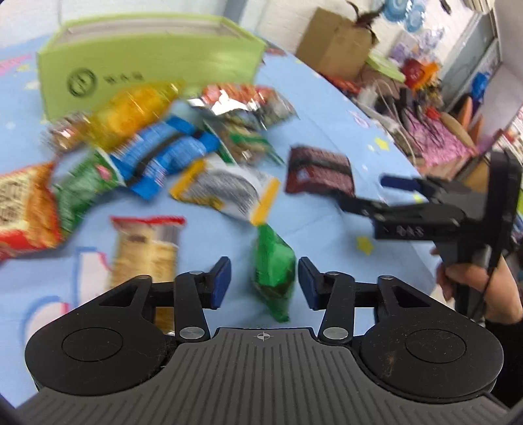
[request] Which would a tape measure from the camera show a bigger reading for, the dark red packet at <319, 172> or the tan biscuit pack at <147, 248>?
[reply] the dark red packet
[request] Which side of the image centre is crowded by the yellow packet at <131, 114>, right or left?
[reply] left
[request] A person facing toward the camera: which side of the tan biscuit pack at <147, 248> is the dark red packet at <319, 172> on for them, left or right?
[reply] left
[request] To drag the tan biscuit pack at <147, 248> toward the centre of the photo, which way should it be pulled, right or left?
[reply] right
